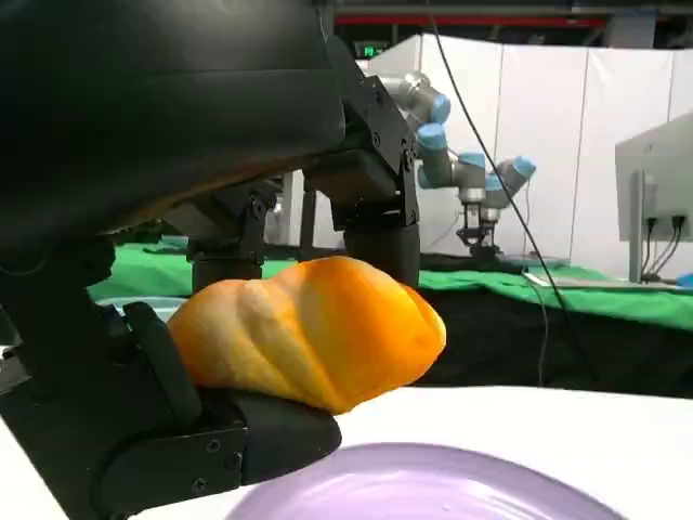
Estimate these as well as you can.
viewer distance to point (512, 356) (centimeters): 75.2
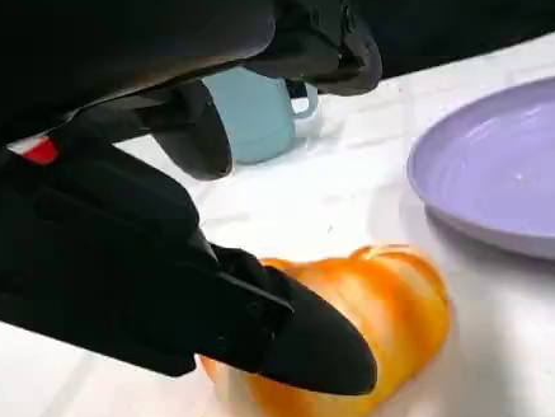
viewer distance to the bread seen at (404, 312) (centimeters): 18.0
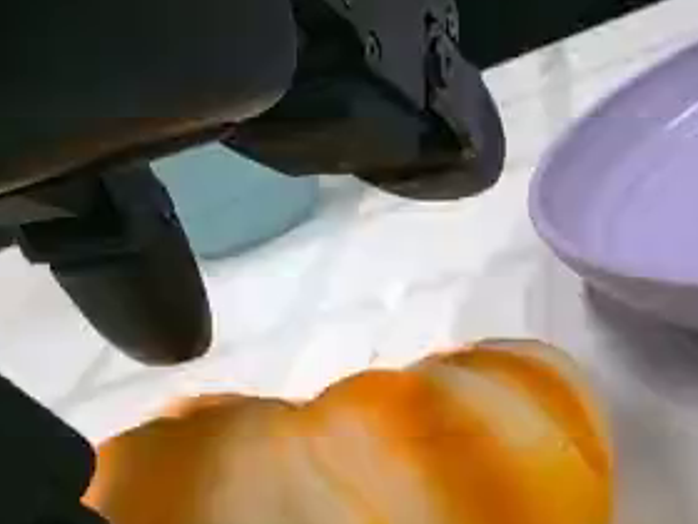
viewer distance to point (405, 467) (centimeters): 14.1
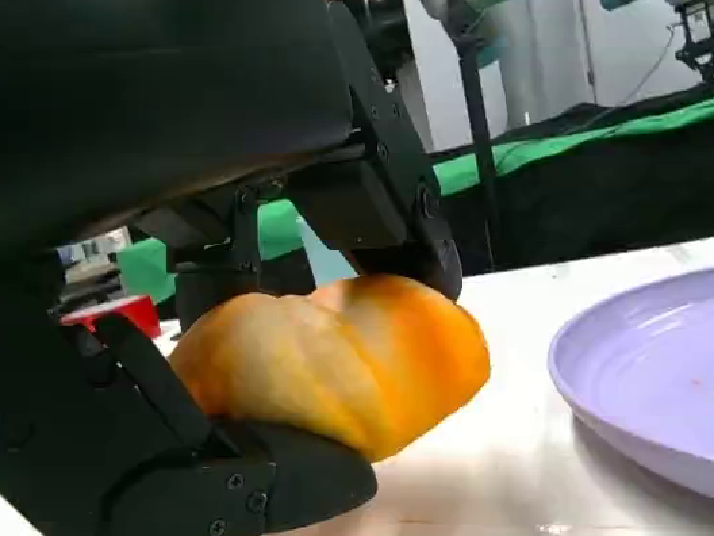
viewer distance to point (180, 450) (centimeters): 9.2
